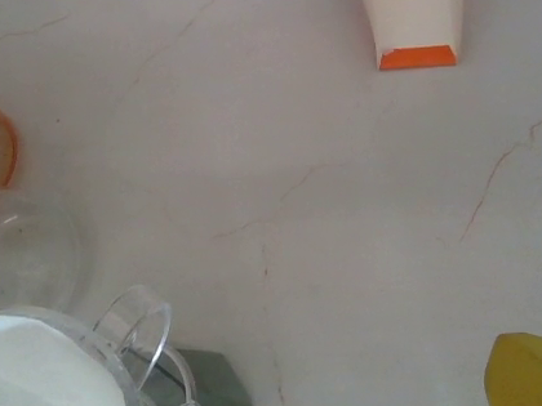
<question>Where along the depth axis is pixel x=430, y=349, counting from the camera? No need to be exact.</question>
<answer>31 cm</answer>
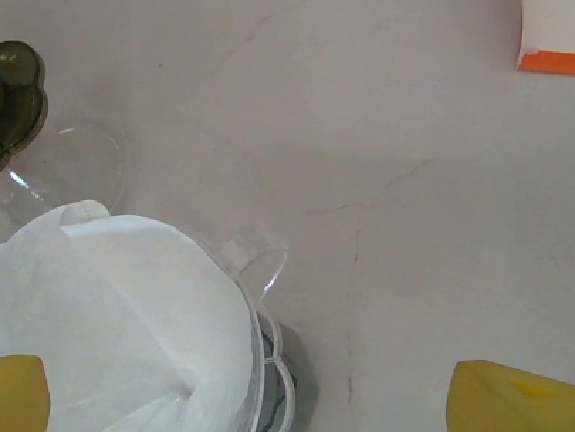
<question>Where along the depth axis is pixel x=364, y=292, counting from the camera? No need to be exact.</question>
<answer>34 cm</answer>
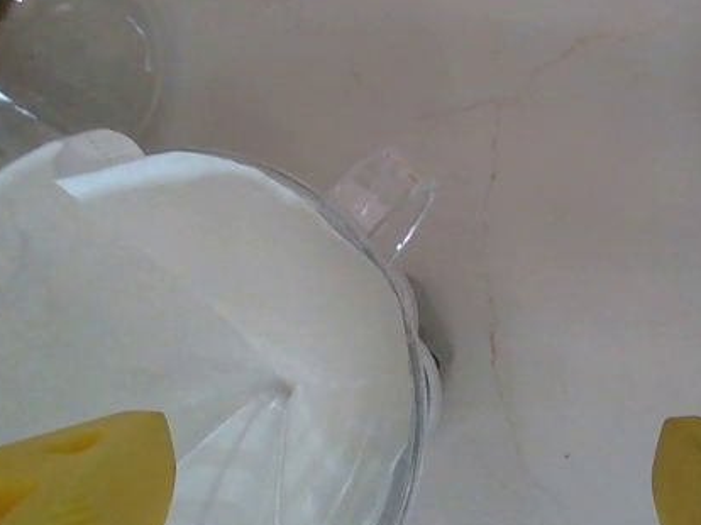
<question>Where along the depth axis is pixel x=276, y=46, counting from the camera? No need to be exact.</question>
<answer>33 cm</answer>
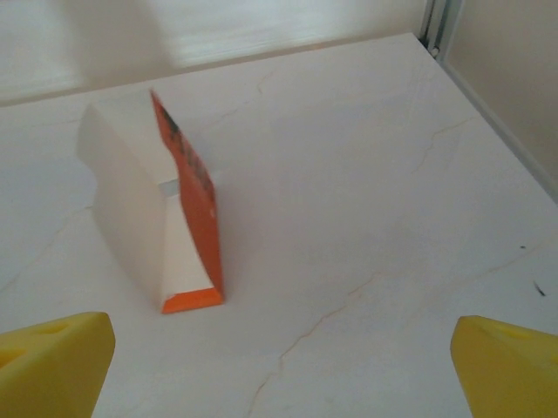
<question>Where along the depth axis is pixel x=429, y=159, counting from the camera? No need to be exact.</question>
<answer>36 cm</answer>
